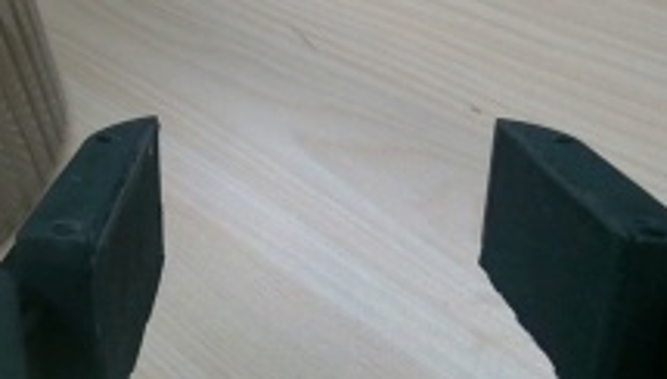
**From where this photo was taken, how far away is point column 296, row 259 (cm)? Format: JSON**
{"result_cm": 24.7}

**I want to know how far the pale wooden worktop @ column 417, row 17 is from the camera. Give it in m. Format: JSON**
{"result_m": 0.331}

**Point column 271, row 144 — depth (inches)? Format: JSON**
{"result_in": 11.0}

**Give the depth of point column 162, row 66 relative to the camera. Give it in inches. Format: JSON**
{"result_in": 12.2}

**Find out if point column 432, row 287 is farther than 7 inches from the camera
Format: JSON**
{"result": true}

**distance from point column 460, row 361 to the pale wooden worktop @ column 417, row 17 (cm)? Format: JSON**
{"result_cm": 17.5}

